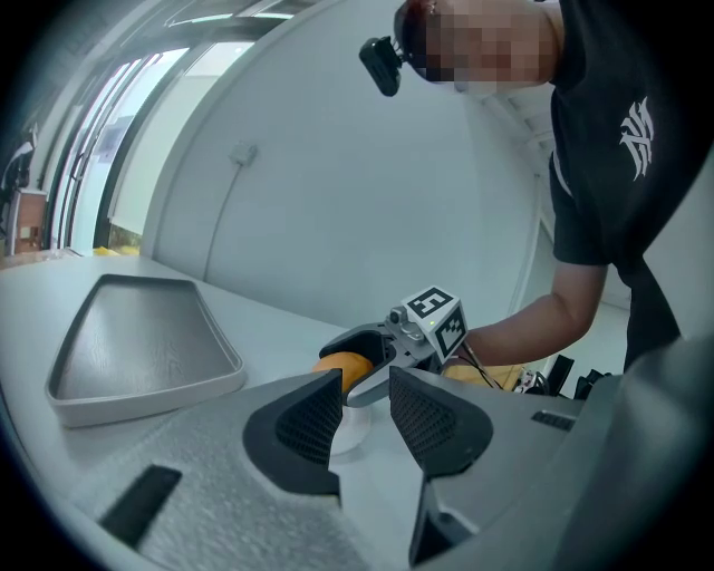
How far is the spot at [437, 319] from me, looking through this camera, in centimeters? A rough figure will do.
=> approximately 19 centimeters
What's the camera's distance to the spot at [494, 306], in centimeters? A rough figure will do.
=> approximately 109 centimeters
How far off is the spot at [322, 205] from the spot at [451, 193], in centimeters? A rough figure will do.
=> approximately 68 centimeters
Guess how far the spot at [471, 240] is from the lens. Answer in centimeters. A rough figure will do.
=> approximately 88 centimeters
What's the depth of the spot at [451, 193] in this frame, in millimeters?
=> approximately 781 millimeters
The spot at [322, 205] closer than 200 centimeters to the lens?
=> yes
